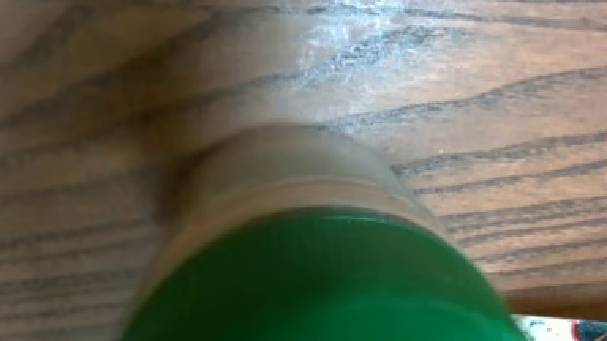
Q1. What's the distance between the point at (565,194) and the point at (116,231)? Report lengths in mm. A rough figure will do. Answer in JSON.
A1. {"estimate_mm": 128}

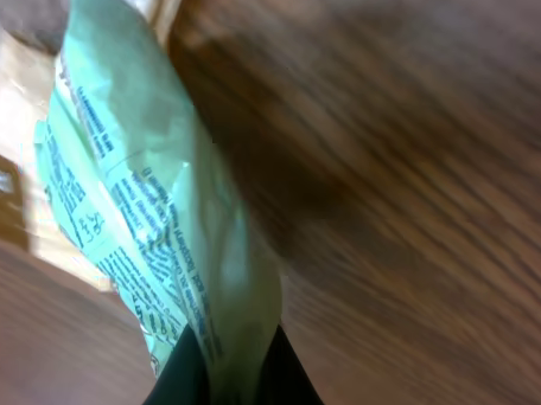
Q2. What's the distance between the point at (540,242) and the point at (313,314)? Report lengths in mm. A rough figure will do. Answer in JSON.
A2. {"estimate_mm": 91}

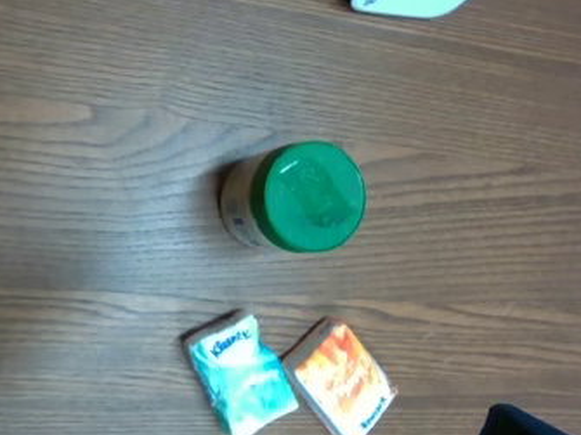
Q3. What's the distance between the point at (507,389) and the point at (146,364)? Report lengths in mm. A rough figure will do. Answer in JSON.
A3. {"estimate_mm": 306}

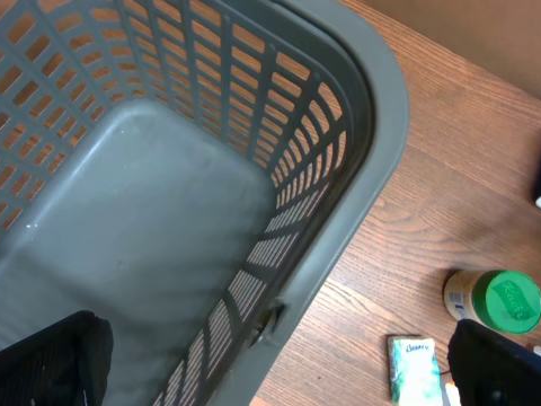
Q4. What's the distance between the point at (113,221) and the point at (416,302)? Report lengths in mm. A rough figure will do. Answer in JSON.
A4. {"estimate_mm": 379}

